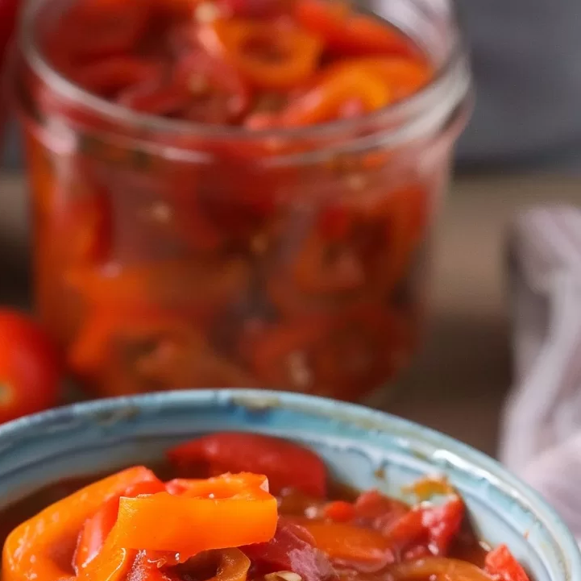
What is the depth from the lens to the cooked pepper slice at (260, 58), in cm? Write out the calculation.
Edges: (205, 48), (322, 44)
Actual span across the line of sight: about 2.7 cm
Span in the image = sqrt((322 - 205)^2 + (48 - 44)^2) = 117 px
Focal length: about 3280 px
Distance from the camera = focal length * actual span / span in the image = 3280 * 2.7 / 117 = 75.7 cm
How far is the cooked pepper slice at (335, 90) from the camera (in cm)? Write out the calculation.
Edges: (280, 117), (391, 92)
Actual span across the line of sight: about 2.6 cm
Span in the image = sqrt((391 - 280)^2 + (117 - 92)^2) = 114 px
Distance from the camera = focal length * actual span / span in the image = 3280 * 2.6 / 114 = 74.8 cm
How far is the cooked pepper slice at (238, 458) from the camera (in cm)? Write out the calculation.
Edges: (169, 452), (328, 485)
Actual span across the line of sight: about 3.2 cm
Span in the image = sqrt((328 - 169)^2 + (485 - 452)^2) = 162 px
Distance from the camera = focal length * actual span / span in the image = 3280 * 3.2 / 162 = 64.8 cm
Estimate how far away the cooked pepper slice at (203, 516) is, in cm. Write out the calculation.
Edges: (109, 535), (276, 500)
Actual span across the line of sight: about 3.2 cm
Span in the image = sqrt((276 - 109)^2 + (535 - 500)^2) = 171 px
Distance from the camera = focal length * actual span / span in the image = 3280 * 3.2 / 171 = 61.4 cm
